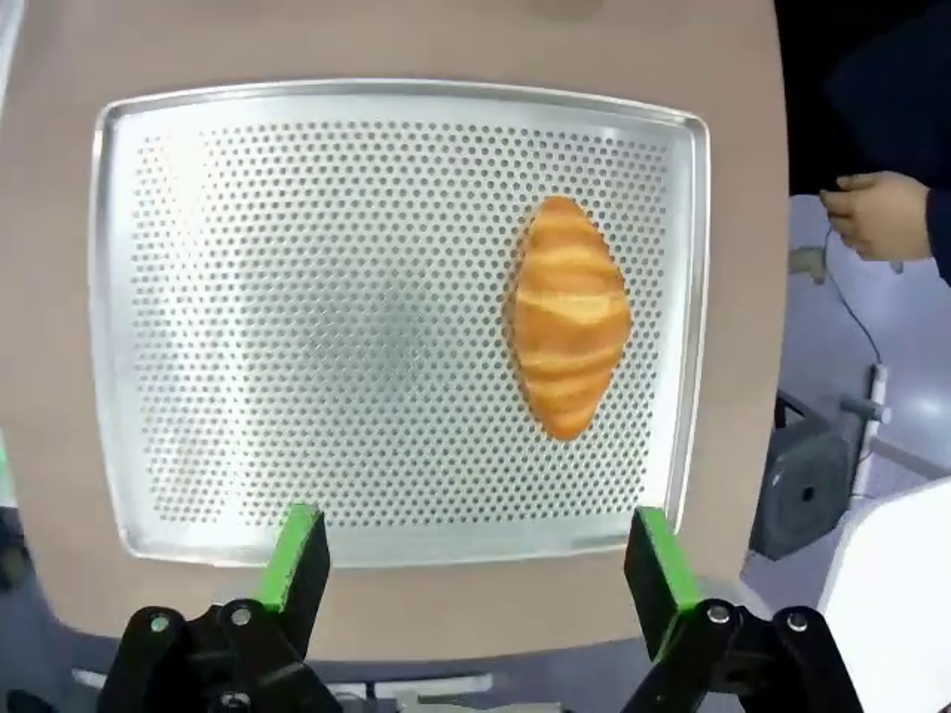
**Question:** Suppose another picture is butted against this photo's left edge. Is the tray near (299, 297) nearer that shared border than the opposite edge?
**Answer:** Yes.

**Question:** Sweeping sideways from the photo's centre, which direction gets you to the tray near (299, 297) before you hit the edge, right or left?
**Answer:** Left.

